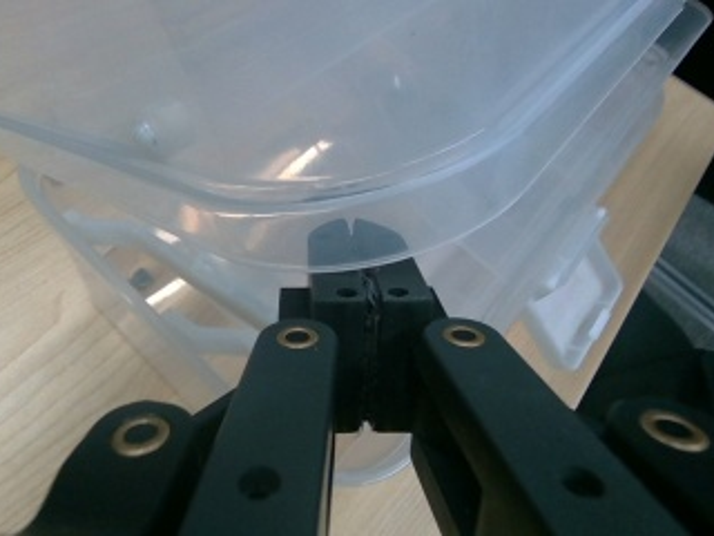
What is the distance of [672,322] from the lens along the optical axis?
47.5 cm

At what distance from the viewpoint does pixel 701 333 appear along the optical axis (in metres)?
1.231

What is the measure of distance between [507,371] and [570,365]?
188mm

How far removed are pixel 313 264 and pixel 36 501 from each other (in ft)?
0.659

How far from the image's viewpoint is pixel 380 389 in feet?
0.285

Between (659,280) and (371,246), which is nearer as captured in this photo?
(371,246)

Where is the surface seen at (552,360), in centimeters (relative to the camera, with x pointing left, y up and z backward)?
(-9.2, -4.4, -23.9)

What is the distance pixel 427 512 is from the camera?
0.822 ft

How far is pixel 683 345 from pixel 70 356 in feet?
1.604

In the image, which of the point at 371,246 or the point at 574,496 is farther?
the point at 371,246

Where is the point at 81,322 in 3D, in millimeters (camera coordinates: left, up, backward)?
(148, -29, -246)

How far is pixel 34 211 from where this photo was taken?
26.7 cm

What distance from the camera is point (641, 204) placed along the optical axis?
1.363ft

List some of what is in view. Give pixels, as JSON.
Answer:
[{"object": "clear box", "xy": [500, 262]}, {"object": "lid", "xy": [311, 101]}]

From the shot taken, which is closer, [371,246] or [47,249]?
[371,246]

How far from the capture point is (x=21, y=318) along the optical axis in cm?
23.8

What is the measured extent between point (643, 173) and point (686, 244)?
115.1 centimetres

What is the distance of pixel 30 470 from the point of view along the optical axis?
0.684 ft
